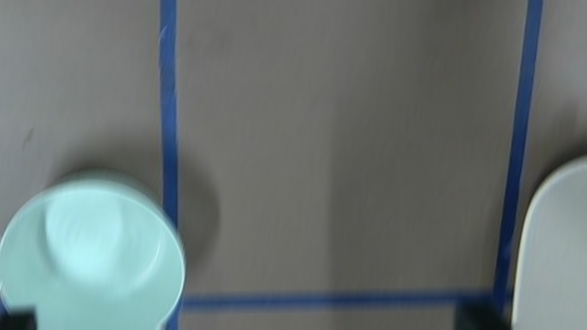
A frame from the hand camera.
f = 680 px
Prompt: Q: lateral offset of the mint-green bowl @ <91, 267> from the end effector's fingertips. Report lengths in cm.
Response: Left by 8.3 cm

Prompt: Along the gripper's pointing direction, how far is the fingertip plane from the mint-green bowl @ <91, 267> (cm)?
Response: 31.1 cm

